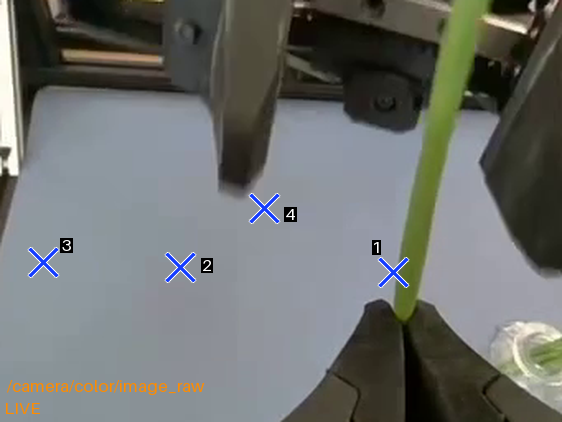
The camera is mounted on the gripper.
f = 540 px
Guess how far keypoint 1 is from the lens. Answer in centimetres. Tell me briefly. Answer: About 45.0 cm.
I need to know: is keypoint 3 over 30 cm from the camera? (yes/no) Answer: yes
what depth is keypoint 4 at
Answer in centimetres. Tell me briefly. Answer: 48.2 cm or so.
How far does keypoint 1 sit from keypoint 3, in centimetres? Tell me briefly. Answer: About 27.7 cm, straight-line.
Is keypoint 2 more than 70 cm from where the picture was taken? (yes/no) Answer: no
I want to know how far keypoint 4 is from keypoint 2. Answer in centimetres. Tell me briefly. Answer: Estimated: 9.2 cm.
